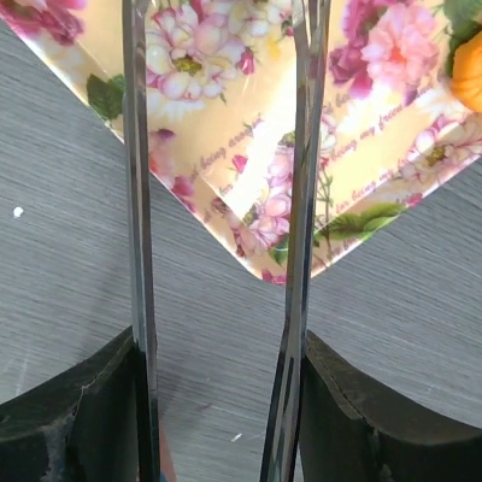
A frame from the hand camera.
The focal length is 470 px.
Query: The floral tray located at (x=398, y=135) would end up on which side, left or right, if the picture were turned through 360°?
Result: Right.
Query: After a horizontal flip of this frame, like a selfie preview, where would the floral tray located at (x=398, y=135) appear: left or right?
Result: Left.
